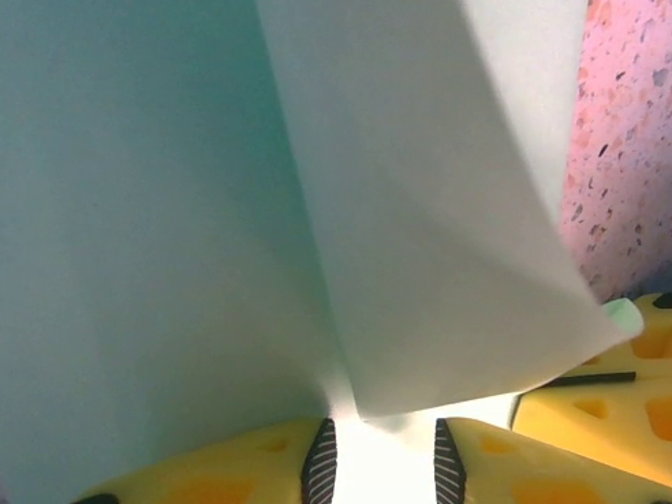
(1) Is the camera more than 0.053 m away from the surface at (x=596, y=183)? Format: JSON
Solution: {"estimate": true}
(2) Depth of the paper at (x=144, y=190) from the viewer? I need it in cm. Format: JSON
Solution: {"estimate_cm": 6.4}
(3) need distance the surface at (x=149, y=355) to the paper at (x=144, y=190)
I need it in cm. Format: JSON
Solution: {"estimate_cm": 2.3}
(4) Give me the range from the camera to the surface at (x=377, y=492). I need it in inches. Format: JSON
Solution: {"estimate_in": 4.2}
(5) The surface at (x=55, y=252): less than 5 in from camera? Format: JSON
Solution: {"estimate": true}
